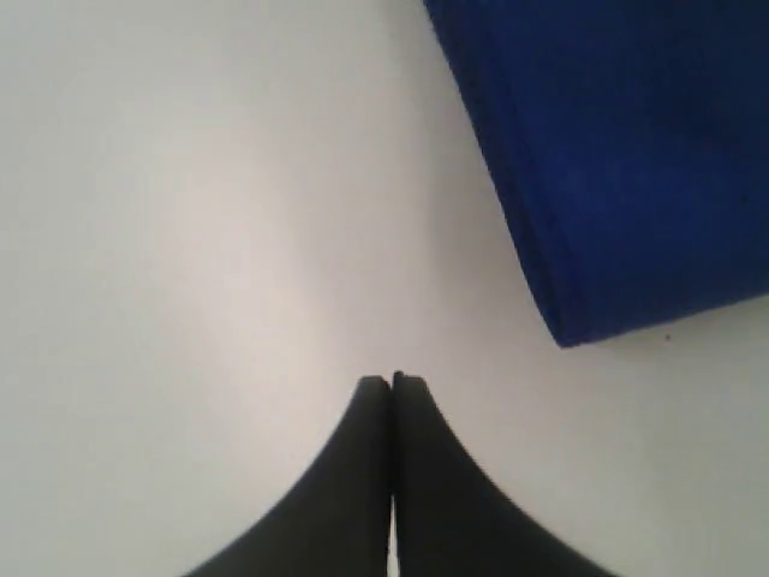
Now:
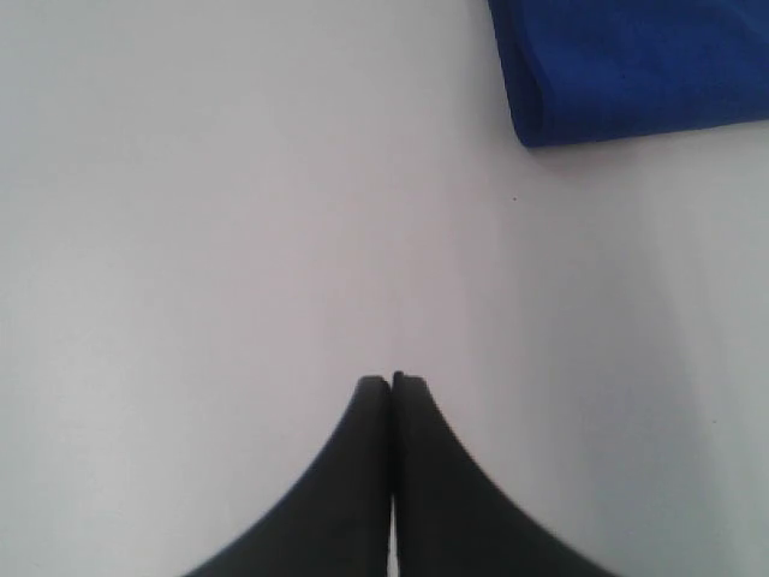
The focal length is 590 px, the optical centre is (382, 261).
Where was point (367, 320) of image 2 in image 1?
hidden
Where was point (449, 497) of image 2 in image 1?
on the gripper
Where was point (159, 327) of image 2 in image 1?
[148, 557]
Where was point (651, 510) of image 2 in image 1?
out of view
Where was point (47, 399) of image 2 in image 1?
out of view
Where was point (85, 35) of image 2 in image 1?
out of view
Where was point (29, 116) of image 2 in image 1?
out of view
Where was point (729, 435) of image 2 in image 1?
out of view
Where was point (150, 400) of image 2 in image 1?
out of view
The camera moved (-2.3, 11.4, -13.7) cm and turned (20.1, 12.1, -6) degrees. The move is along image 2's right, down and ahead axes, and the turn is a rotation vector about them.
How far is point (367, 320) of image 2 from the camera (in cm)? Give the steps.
Match in image 1: hidden, so can't triangulate
Depth by eye ≈ 28.1 cm
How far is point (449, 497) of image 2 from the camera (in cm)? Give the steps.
Match in image 1: it moves with the camera, so can't triangulate
Depth by eye ≈ 7.5 cm
